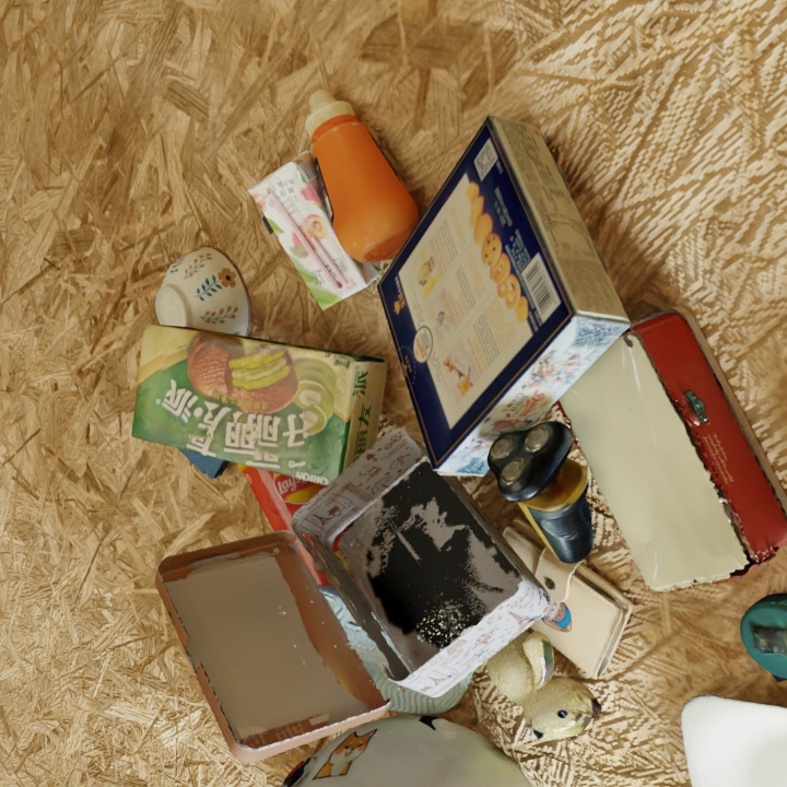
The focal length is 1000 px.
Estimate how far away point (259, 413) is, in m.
0.892
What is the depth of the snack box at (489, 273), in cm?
70.2
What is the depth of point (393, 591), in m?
0.724
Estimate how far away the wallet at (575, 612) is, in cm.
78.7
